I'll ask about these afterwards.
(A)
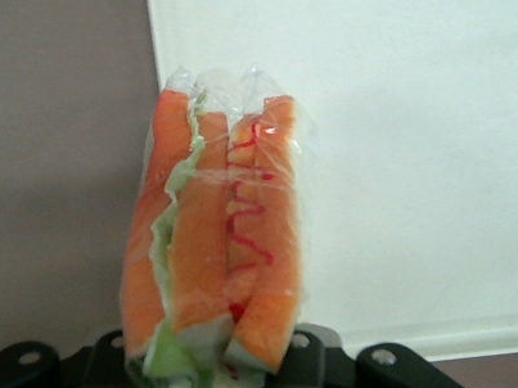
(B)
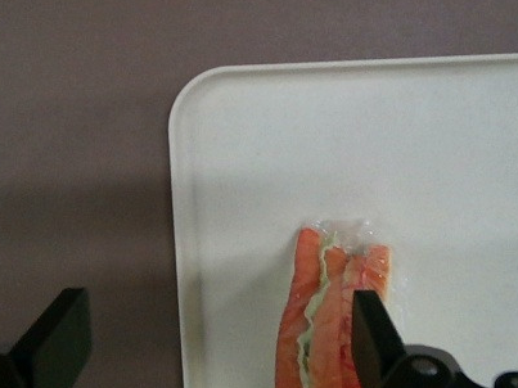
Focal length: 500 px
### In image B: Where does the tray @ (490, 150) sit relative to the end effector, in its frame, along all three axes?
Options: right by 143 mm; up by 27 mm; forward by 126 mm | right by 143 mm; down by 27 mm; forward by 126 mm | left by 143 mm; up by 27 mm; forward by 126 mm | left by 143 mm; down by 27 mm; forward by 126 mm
right by 143 mm; up by 27 mm; forward by 126 mm

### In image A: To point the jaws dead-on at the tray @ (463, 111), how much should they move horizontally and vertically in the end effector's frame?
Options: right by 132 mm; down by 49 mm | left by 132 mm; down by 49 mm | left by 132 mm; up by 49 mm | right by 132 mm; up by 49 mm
right by 132 mm; up by 49 mm

